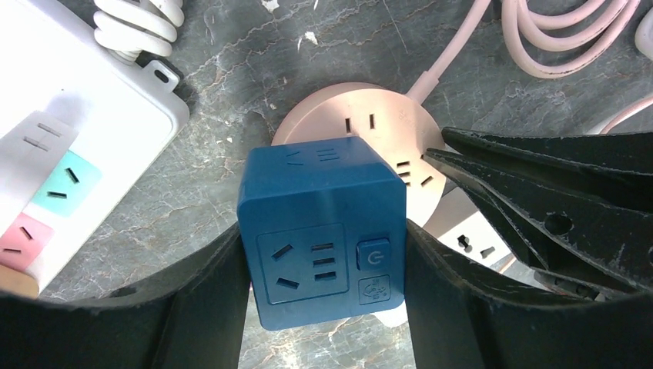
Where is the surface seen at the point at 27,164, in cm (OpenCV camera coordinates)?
(-9.9, -0.7, 10.7)

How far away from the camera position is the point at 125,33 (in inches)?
5.36

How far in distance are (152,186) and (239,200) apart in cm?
11.2

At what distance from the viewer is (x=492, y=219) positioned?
172mm

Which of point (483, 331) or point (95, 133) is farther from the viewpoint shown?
point (95, 133)

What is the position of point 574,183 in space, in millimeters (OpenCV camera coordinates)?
(96, -1, 130)

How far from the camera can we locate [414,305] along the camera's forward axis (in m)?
0.119

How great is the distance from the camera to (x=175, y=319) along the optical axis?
68mm

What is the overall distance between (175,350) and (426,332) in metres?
0.073

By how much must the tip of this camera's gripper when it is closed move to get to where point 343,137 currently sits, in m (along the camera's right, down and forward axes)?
(0.008, -0.043, 0.021)

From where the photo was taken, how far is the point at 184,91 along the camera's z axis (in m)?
0.176

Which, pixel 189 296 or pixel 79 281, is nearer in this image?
pixel 189 296

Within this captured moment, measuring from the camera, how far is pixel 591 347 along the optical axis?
43 mm

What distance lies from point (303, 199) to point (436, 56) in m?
0.133

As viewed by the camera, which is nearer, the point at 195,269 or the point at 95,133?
the point at 195,269

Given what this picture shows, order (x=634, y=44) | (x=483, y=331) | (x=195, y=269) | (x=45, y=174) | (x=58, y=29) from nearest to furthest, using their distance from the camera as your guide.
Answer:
(x=483, y=331)
(x=195, y=269)
(x=45, y=174)
(x=58, y=29)
(x=634, y=44)

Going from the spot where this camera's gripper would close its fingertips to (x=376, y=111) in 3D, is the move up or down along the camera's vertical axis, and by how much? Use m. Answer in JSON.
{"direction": "up", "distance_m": 0.056}

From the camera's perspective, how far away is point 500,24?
0.625ft

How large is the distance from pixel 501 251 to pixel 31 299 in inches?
9.50

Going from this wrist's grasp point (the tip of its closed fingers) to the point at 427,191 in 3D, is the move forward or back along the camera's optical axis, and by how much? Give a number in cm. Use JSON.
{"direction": "forward", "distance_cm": 4.5}

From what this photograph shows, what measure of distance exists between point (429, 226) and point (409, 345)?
0.139 m

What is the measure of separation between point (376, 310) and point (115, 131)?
0.138 meters

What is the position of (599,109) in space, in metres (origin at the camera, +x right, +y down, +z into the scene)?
(0.184, -0.052, 0.227)

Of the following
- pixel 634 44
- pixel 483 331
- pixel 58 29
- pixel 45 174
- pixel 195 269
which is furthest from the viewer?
pixel 634 44

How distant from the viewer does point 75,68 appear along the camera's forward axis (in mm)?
136

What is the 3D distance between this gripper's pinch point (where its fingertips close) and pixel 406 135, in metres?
0.067

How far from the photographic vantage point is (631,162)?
4.27 inches
